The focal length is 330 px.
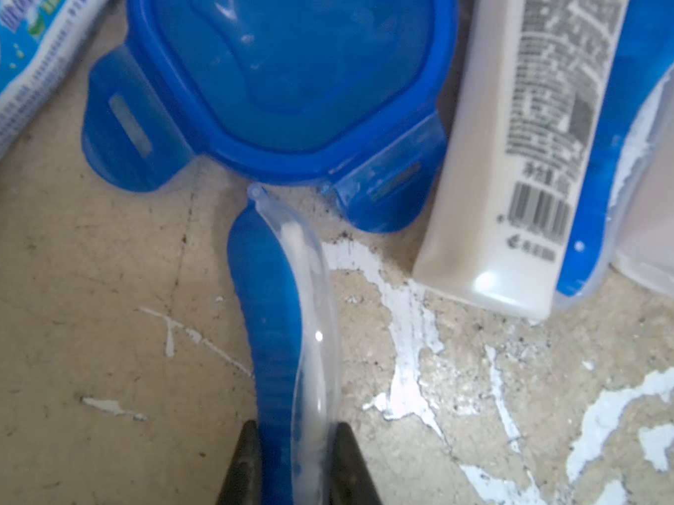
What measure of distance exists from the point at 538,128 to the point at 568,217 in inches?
0.86

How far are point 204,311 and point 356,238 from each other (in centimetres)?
4.9

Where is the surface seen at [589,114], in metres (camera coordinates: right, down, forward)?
(0.062, -0.032, 0.093)

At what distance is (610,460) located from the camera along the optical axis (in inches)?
4.97

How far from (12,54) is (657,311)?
206mm

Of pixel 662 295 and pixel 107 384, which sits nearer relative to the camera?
pixel 107 384

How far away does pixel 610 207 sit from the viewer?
0.107 meters

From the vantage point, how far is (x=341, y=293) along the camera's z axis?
0.102 metres

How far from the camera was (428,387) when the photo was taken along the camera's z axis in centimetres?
10.9

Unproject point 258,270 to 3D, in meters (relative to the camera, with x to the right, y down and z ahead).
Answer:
(-0.020, 0.004, 0.081)

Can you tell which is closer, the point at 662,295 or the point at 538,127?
the point at 538,127

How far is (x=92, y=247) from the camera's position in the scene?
8.4cm

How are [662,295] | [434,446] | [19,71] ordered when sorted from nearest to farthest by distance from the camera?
[19,71] < [434,446] < [662,295]

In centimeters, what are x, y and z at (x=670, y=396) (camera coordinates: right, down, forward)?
(11.4, 4.7, 13.2)

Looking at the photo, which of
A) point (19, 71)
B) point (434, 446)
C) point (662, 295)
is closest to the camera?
point (19, 71)

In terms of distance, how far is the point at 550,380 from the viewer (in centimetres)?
12.0

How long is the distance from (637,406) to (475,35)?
12.7cm

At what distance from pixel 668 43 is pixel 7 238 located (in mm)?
192

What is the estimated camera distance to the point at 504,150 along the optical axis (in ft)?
0.281

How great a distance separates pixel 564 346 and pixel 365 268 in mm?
73

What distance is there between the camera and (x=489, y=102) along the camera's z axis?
8.9cm

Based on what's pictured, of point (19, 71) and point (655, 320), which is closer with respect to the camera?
point (19, 71)

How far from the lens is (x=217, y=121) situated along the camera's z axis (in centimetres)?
8.2
